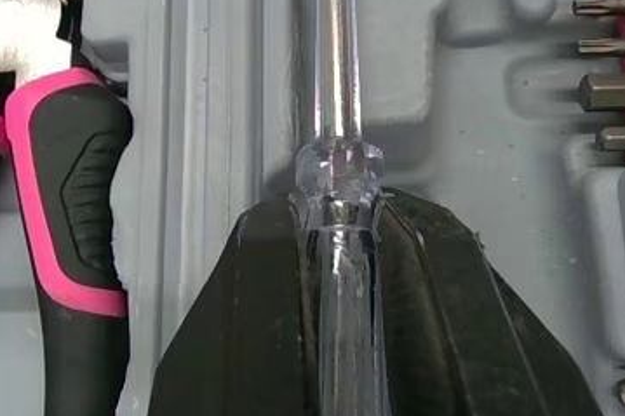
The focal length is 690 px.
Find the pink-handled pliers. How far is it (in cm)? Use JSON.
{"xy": [63, 126], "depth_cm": 11.8}
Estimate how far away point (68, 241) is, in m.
0.114
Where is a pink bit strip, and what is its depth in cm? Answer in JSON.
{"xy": [75, 296], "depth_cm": 11.2}
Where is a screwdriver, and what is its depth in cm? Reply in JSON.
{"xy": [338, 169], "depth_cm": 10.0}
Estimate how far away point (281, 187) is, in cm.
11.4
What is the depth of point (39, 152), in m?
0.117
